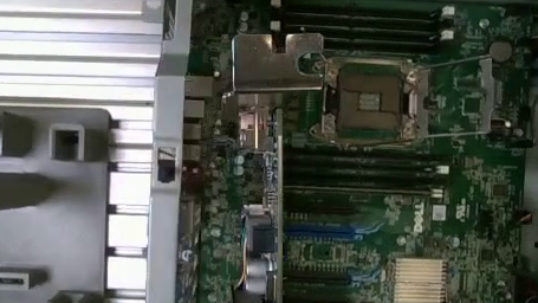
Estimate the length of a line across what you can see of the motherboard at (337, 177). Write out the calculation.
Physical span ≈ 28.4 cm
Edge pixels: (200, 171), (522, 186)
Span in pixels = √((522 - 200)² + (186 - 171)²) = 322 px
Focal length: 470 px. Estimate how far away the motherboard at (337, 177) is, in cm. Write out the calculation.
Distance from the camera = focal length · physical span / span in pixels = 470 · 28.4 / 322 = 41.5 cm
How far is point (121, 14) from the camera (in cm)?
42.5
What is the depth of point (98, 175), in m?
0.42
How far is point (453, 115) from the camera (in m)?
0.41
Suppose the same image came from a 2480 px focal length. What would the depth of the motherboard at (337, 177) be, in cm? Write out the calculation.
Distance from the camera = focal length · physical span / span in pixels = 2480 · 28.4 / 322 = 218.7 cm
